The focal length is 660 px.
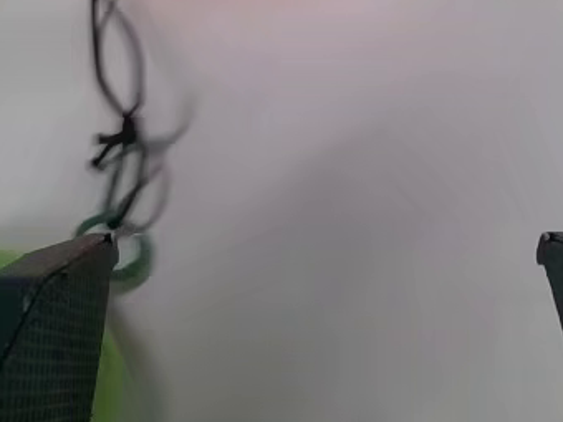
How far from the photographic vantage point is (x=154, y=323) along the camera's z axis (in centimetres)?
18.0

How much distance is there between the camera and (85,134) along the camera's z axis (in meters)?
0.216

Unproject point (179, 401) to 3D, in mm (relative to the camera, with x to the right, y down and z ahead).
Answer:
(-25, 48, 164)

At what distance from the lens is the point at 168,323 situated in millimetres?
180

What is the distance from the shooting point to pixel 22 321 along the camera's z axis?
0.068 metres

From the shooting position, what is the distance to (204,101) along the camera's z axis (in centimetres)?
22.3

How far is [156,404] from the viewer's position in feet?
0.538

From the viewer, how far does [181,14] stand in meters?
0.247

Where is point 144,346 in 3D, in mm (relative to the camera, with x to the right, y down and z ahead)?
(-37, 36, 176)

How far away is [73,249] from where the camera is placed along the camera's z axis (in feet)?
0.294

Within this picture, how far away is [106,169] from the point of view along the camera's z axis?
209 millimetres

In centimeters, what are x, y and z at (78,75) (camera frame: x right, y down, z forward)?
(-7.2, -4.8, 22.9)
